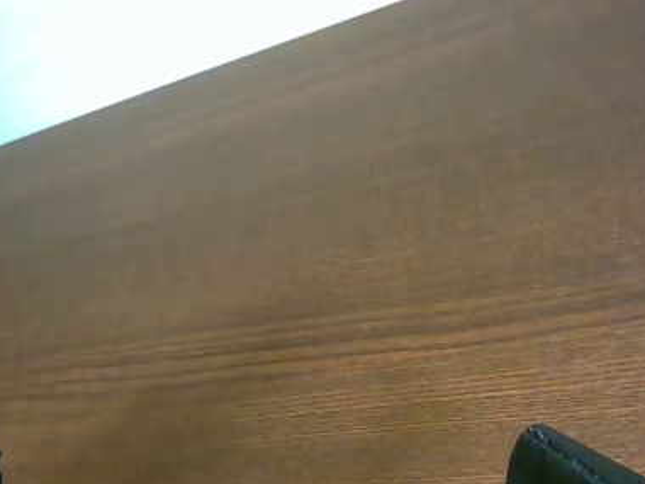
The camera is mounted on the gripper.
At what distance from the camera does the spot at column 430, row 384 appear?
That's 25.9cm.
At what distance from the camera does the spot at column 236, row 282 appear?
That's 35.0cm.
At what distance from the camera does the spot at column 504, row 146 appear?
That's 36.0cm.
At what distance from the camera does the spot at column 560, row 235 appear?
That's 29.8cm.
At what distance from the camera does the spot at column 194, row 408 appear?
That's 28.9cm.
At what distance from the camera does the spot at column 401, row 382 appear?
That's 26.5cm.
